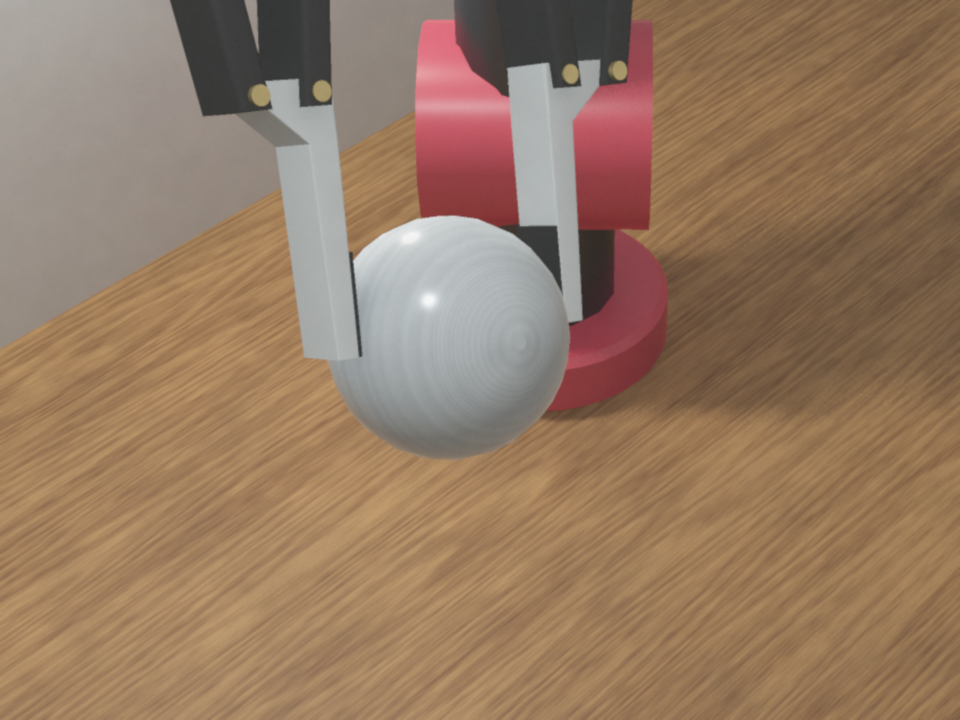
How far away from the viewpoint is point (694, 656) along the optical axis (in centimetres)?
83.5

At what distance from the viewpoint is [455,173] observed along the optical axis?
0.886 m

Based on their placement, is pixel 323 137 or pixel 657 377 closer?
pixel 323 137

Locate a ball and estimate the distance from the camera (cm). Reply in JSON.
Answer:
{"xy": [453, 338], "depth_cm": 40.5}

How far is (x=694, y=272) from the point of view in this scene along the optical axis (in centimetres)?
104.9

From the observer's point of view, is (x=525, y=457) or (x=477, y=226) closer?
(x=477, y=226)

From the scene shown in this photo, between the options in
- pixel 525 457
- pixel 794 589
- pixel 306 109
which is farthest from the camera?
pixel 525 457

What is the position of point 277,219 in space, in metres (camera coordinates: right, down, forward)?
(-0.120, -0.083, 1.102)

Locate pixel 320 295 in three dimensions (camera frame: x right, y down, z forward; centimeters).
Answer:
(-3.5, -1.4, 40.8)

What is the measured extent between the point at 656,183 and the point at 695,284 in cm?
10.0

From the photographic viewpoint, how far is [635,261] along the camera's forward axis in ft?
3.285

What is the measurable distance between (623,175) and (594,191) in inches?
0.65

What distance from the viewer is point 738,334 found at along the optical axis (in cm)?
100.6

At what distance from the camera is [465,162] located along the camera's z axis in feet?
2.897

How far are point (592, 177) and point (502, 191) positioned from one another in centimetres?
4.4

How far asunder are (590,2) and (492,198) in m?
0.447

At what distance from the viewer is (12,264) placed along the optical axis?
99.8cm

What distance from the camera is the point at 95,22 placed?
38.08 inches
